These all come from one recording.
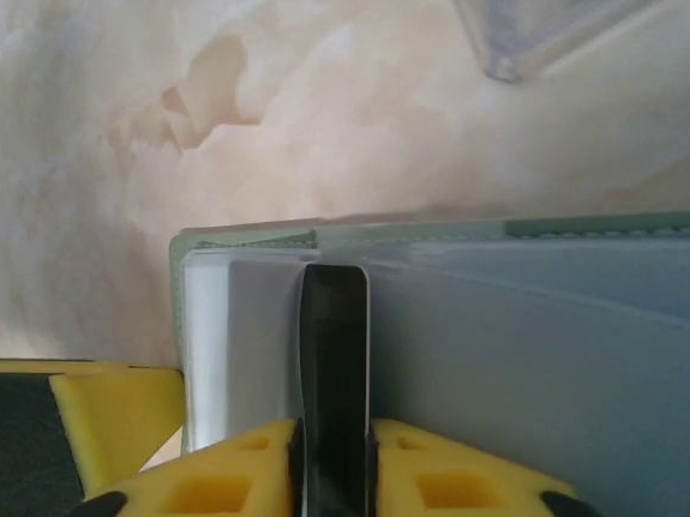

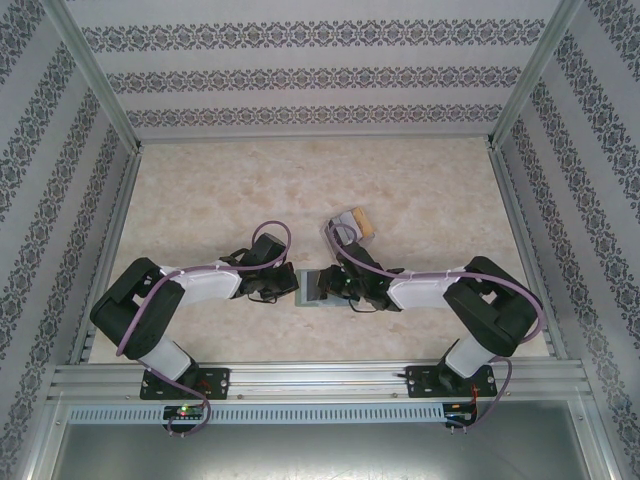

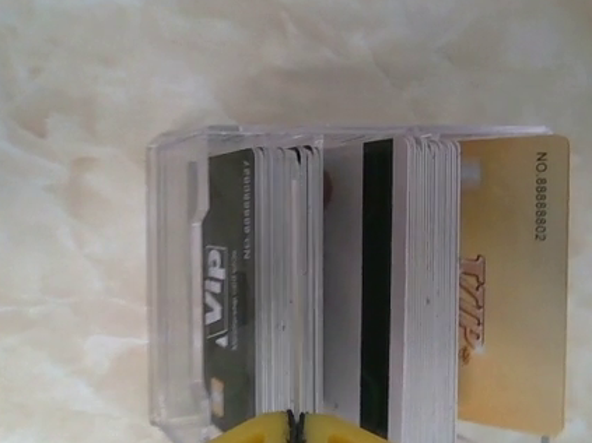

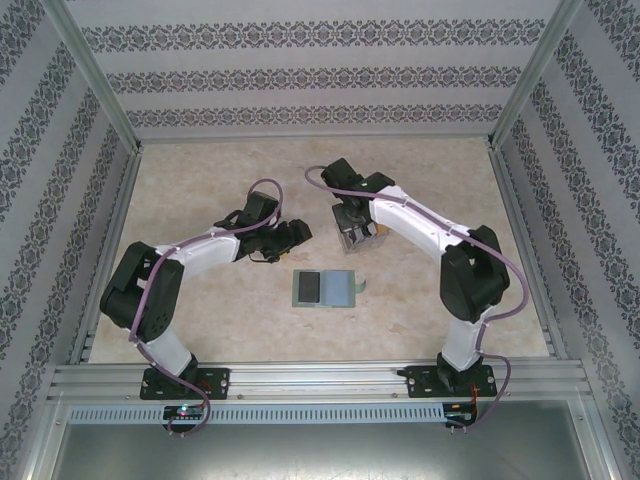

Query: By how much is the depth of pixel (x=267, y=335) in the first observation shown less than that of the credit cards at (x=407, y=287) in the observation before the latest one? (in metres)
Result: 0.030
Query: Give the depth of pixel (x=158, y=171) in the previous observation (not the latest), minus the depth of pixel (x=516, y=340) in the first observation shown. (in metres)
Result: 0.123
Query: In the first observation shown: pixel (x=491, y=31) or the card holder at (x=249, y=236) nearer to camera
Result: pixel (x=491, y=31)
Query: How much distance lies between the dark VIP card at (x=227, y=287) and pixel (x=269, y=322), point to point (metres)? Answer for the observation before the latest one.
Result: 0.025
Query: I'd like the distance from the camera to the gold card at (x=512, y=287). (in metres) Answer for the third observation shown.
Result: 0.155
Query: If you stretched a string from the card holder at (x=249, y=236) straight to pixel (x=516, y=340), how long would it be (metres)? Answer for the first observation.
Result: 0.074
